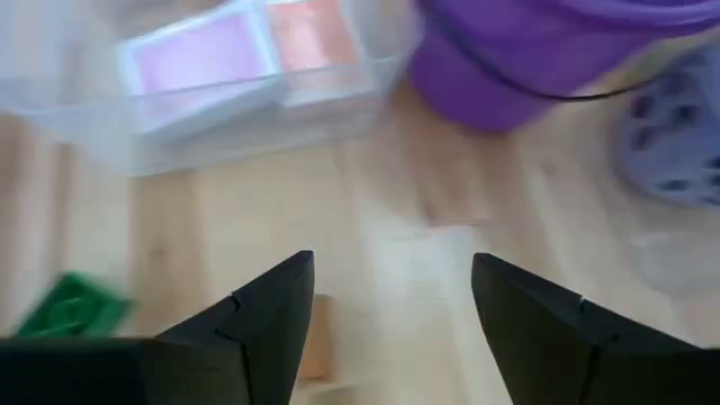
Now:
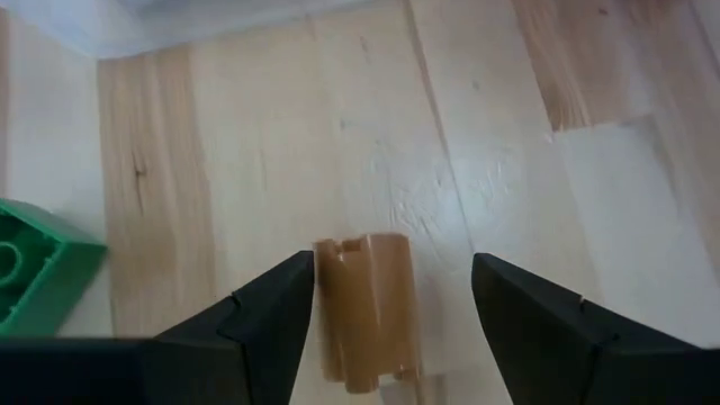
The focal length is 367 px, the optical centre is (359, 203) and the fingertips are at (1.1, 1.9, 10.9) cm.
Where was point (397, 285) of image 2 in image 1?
[322, 326]
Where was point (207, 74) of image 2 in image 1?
[206, 189]
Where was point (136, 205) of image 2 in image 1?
[152, 274]
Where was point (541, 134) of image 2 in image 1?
[420, 229]
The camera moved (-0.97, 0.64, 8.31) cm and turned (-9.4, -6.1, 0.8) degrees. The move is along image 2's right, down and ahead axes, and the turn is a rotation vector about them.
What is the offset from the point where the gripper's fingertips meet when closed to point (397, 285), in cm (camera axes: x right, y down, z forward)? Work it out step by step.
In image 1: (322, 326)
Lens distortion: small
Without the rotation = (322, 326) rotated by (9.4, 6.1, -0.8) degrees = (363, 262)
Disparity in x = 363 - 397 = -34 px
Pixels from centre = 363 - 359 = 4 px
Depth = (focal length * move right - pixels from centre * move ahead) / disparity = (367 * (-0.97) - 4 * 8.31) / (-34) = (-355.99 - 33.24) / (-34) = -389.23 / (-34) = 11.4 cm
Right of the camera = (x - centre x) * depth / focal length = (397 - 359) * 11.4 / 367 = 1.2 cm
Down from the camera = (y - centre y) * depth / focal length = (285 - 203) * 11.4 / 367 = 2.5 cm
Offset = (right, down, depth) - fingertips = (1.2, 2.5, 11.4) - (1.1, 1.9, 10.9) = (0.1, 0.6, 0.5) cm
Between the fingers? yes
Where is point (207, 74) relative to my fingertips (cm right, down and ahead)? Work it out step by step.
In image 1: (206, 189)
Lens distortion: small
Without the rotation = (206, 189) rotated by (9.4, 6.1, -0.8) degrees = (247, 131)
Disparity in y = 131 - 74 = 57 px
Pixels from centre = 131 - 203 = -72 px
Depth = (focal length * move down - pixels from centre * move ahead) / disparity = (367 * 0.64 - (-72) * 8.31) / 57 = (234.88 - (-598.32)) / 57 = 833.2 / 57 = 14.6 cm
Right of the camera = (x - centre x) * depth / focal length = (207 - 359) * 14.6 / 367 = -6.0 cm
Down from the camera = (y - centre y) * depth / focal length = (74 - 203) * 14.6 / 367 = -5.1 cm
Offset = (right, down, depth) - fingertips = (-6.0, -5.1, 14.6) - (1.1, 1.9, 10.9) = (-7.1, -7.0, 3.7) cm
Between the fingers? no
